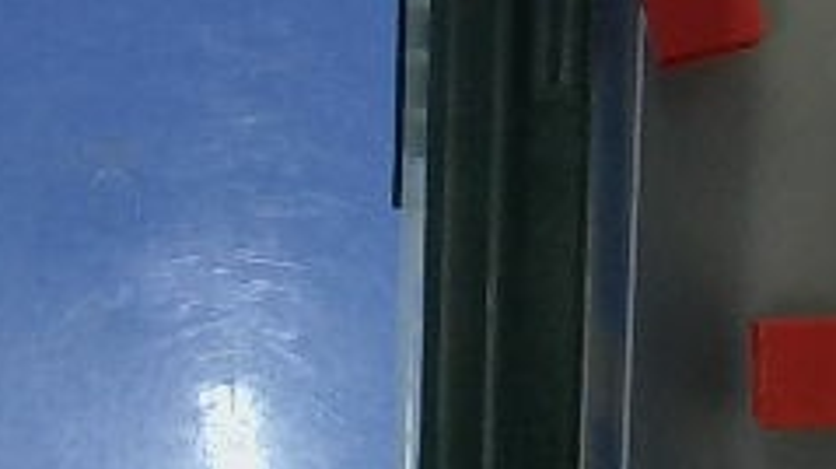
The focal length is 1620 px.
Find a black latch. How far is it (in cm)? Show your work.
Position in the image: (501, 141)
Opposite edges: (426, 373), (583, 379)
Span in pixels = √((583 - 426)² + (379 - 373)²) = 157 px
Actual span ≈ 3.2 cm
Depth = focal length × actual span / span in pixels = 1620 × 3.2 / 157 = 33.0 cm
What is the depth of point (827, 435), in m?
0.496
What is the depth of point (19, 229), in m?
0.484
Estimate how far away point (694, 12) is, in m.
0.453
